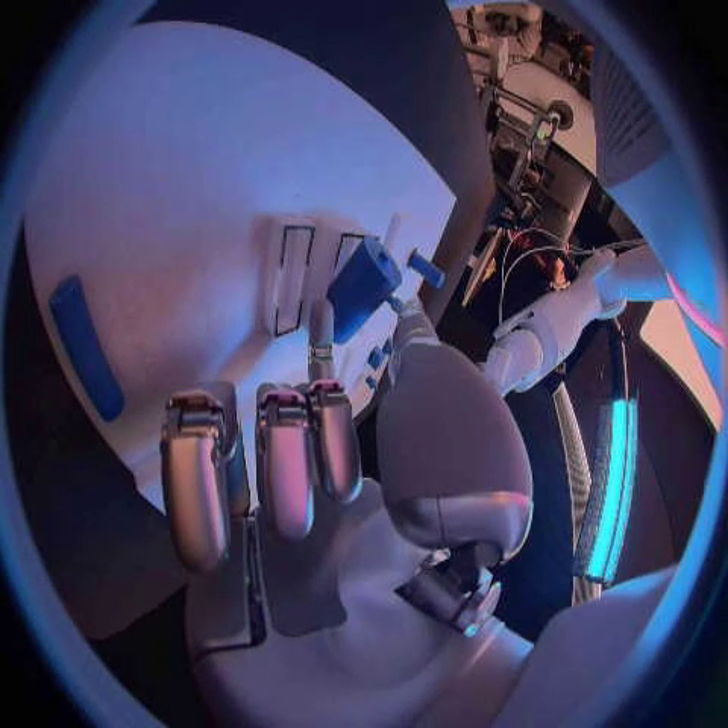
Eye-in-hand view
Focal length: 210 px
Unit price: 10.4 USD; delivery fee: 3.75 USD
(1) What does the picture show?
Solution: It shows a robotic hand gripping a blue piece over a white surface with more blue pieces on it.
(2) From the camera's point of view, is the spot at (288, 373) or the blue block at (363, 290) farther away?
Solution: spot at (288, 373)
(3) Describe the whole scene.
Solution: A grey robotic hand with metallic fingers grips a blue piece above a white surface that has dark-outlined rectangles and other blue pieces on it. Another pale robot hand is visible to the right, near a glowing cyan light strip. The background is dark and cluttered with equipment and cables.
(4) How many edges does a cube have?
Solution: A cube has 12 edges.
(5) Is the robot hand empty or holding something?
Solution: The robot hand is holding a blue piece between its finger and thumb.
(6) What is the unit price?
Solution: The unit price is 10.4 USD.
